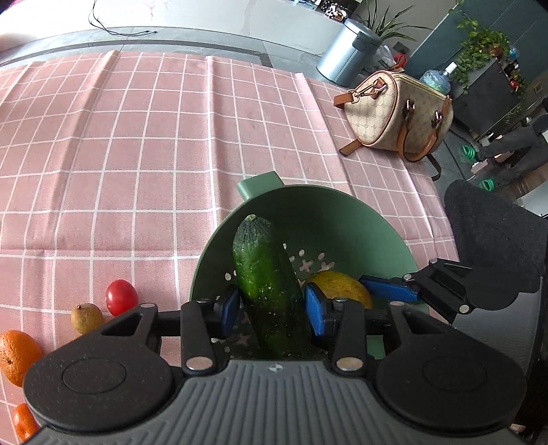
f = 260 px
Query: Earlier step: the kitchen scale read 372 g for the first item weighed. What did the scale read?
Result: 372 g
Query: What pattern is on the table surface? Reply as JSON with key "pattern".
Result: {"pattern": "grid of tiles"}
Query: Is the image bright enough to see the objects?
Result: Yes, the scene is well lit and the objects are easy to make out.
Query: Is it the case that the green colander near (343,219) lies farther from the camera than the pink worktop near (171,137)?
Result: No
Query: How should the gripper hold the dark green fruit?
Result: Grip it gently around its middle so that the skin isn't bruised.
